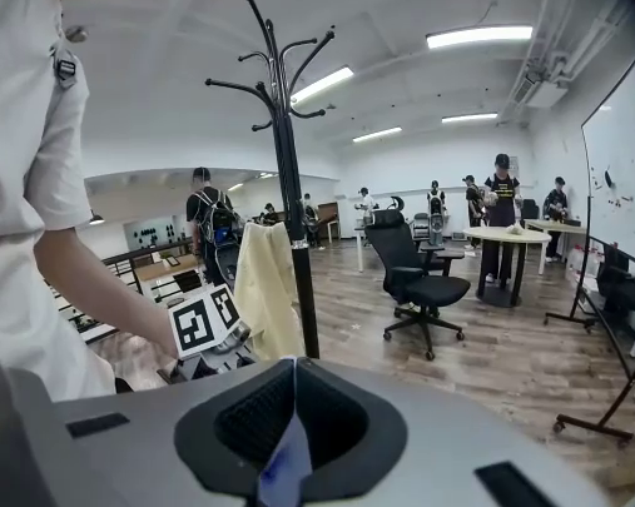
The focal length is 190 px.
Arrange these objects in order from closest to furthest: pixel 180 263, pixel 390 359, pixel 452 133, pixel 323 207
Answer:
pixel 390 359
pixel 180 263
pixel 452 133
pixel 323 207

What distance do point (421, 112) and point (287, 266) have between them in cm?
552.9

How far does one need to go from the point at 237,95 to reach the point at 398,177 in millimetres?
4591

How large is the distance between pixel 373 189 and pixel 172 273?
5676 mm

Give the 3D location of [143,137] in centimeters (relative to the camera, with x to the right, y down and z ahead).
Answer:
(-257.7, -186.0, 198.1)

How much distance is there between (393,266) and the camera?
155.8 cm

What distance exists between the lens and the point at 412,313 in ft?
5.194

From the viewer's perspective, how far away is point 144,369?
44.96 inches

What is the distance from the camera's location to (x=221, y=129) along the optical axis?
3.020 metres

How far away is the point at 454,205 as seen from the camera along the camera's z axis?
474.3 centimetres

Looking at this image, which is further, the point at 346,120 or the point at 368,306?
the point at 346,120

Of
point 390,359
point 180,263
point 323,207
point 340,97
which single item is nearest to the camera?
point 390,359

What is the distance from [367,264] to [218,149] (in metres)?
3.575

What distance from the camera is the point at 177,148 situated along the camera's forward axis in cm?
244.6

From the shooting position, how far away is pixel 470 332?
4.401ft

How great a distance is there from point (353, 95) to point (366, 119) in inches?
44.65

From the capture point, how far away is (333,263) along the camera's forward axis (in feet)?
13.215

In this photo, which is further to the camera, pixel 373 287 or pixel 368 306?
pixel 373 287

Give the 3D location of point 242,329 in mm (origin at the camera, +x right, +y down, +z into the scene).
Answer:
(-106, 109, 244)

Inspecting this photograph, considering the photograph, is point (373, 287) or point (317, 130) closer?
point (373, 287)

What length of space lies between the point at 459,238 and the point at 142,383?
6897 millimetres

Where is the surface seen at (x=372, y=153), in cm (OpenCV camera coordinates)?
(169.6, -303.1, 542.0)

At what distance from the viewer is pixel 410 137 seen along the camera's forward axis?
4768 millimetres
